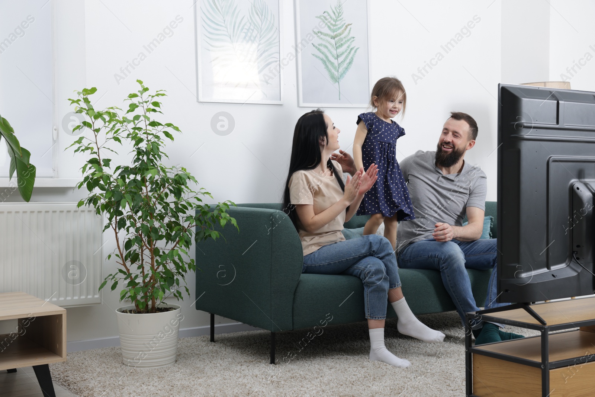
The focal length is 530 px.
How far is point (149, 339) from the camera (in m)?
2.258
